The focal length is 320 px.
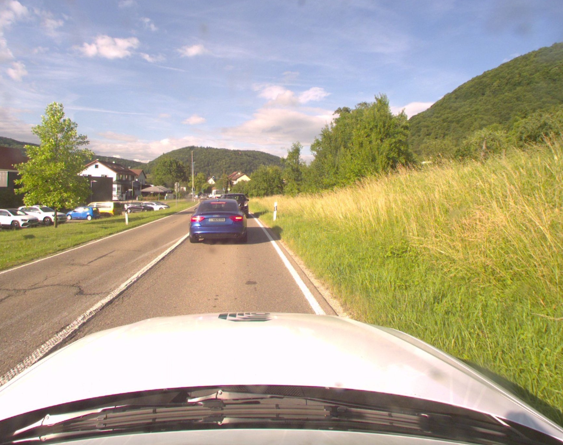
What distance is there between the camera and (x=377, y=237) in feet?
27.0

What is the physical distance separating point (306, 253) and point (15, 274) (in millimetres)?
6091

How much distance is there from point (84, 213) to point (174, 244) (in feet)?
94.8

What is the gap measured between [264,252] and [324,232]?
2529mm

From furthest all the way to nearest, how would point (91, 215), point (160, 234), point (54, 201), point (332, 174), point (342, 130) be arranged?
1. point (91, 215)
2. point (342, 130)
3. point (332, 174)
4. point (54, 201)
5. point (160, 234)

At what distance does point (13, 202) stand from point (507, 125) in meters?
79.7

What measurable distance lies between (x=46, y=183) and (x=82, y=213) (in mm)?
13945

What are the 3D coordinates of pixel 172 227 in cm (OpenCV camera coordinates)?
(-521, 22, 1450)

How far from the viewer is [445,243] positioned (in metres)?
5.54

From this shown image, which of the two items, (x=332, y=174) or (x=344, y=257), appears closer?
(x=344, y=257)

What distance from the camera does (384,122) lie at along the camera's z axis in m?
25.7

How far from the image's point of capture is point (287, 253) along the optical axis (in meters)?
8.24

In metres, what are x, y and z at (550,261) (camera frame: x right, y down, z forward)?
(3.27, 0.44, 4.46)

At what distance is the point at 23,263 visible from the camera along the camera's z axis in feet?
22.4

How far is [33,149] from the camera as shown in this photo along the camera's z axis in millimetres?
17599

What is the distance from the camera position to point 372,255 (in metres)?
7.25

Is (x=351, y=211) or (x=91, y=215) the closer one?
(x=351, y=211)

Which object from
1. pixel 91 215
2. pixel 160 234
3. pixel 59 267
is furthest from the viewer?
pixel 91 215

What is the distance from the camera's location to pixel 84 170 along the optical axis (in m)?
20.1

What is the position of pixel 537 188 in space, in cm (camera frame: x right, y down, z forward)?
(554, -78, 775)

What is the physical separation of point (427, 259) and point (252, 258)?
11.8 ft

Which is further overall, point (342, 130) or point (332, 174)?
point (342, 130)

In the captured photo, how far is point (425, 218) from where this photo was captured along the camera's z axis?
27.3 feet
